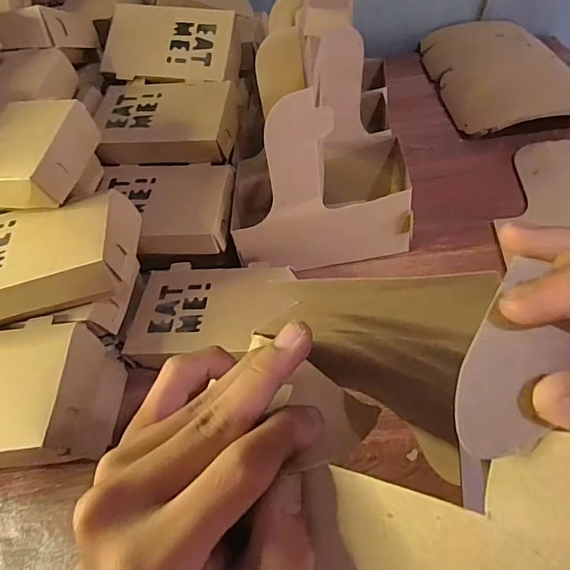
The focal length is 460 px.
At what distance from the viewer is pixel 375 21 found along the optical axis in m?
0.728

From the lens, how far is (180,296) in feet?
1.468

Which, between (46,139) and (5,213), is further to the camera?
(5,213)

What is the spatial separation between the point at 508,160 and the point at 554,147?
58 millimetres

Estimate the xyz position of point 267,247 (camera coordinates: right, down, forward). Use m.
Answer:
(-0.017, -0.041, 0.449)

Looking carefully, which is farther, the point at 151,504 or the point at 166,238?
the point at 166,238

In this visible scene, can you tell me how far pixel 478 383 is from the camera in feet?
0.450

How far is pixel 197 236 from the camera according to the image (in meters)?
0.429

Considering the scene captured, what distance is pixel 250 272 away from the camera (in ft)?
1.477

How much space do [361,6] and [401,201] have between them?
469 mm

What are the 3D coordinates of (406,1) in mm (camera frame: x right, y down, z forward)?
(209, -485, 707)

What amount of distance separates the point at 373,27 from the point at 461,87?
0.211 meters

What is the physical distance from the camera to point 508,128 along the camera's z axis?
584 mm

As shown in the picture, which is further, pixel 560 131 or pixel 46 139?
pixel 560 131

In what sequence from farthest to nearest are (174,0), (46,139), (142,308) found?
(174,0) > (142,308) > (46,139)

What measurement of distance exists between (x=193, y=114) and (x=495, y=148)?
40.0 cm

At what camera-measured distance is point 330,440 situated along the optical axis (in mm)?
192

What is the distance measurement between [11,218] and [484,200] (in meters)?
0.498

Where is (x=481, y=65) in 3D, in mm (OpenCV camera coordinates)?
(302, -339, 648)

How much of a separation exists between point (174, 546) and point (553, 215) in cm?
50.9

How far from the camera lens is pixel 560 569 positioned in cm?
12.3

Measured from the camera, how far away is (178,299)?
17.49 inches

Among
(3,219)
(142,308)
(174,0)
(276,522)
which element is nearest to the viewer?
(276,522)
